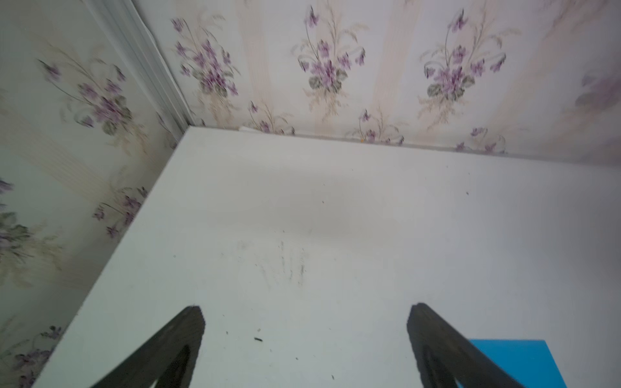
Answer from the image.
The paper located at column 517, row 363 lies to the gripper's right.
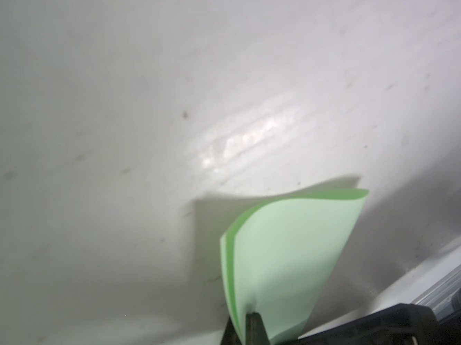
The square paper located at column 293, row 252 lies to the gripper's right.
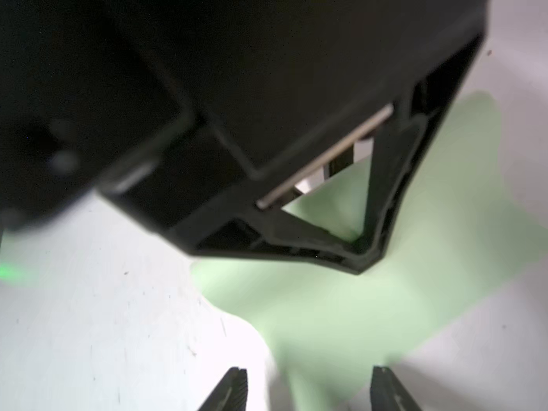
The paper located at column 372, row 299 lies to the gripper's right.
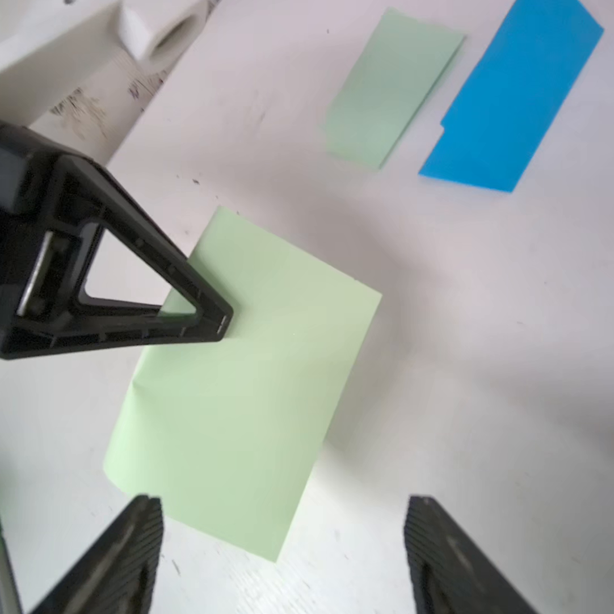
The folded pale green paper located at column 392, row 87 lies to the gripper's right.
